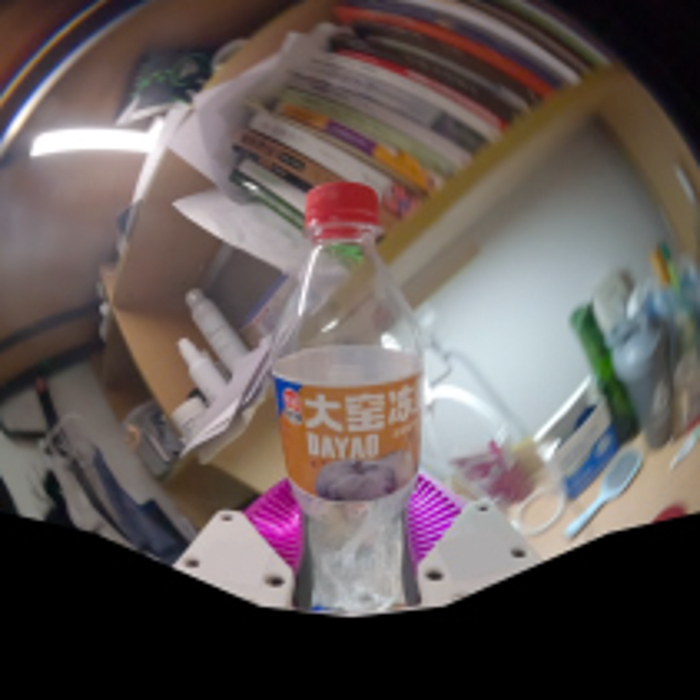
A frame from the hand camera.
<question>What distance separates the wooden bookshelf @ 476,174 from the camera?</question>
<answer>~0.175 metres</answer>
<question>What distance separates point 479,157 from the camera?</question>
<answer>~0.166 metres</answer>
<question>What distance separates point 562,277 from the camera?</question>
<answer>~0.459 metres</answer>
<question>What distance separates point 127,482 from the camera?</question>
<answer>~0.595 metres</answer>
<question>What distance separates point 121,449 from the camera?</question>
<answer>~0.640 metres</answer>
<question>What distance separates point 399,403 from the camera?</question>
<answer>~0.086 metres</answer>
